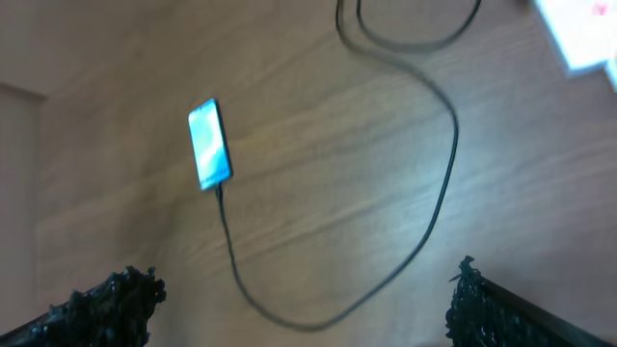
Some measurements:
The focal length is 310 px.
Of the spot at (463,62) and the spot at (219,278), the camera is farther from the spot at (219,278).
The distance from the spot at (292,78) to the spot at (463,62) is 253 mm.
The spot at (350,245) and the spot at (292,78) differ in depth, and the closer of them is the spot at (350,245).
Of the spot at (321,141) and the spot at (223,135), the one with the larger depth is the spot at (223,135).
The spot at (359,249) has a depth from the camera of 423 mm.
